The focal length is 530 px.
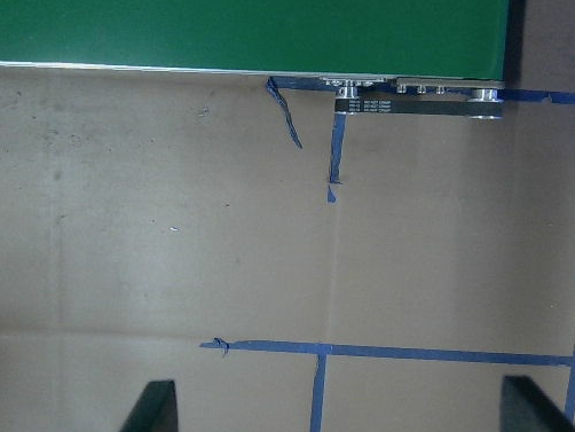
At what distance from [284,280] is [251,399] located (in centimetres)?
12.0

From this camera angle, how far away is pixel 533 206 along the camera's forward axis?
470 millimetres

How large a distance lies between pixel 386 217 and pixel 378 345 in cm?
12.1

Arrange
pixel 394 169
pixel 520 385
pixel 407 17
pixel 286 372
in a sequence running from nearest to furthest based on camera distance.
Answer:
pixel 520 385 < pixel 407 17 < pixel 394 169 < pixel 286 372

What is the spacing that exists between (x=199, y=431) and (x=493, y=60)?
41.5 centimetres

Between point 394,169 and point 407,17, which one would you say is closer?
point 407,17

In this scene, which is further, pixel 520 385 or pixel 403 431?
pixel 403 431

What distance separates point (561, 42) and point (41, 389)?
562 mm

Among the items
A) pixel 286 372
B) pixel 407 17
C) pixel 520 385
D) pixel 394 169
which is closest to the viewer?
pixel 520 385

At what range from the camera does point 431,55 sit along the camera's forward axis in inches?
15.02

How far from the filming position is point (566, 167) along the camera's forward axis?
46.3 centimetres

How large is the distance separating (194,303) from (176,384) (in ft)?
0.267

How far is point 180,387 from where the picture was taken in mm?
507

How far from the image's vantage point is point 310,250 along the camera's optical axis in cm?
48.1

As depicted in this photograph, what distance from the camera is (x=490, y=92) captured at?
385 millimetres

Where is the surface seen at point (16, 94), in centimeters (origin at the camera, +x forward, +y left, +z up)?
(46.0, 23.4, 10.5)

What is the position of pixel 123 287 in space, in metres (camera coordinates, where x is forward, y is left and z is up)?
(0.490, 0.149, -0.064)

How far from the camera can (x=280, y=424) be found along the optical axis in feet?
1.678

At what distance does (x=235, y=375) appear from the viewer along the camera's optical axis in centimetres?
50.3

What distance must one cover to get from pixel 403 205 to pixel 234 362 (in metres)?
0.213

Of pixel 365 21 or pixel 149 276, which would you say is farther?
pixel 149 276

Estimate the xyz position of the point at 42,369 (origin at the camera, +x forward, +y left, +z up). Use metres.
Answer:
(0.506, 0.228, -0.143)

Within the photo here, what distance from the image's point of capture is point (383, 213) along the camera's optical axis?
1.553 ft
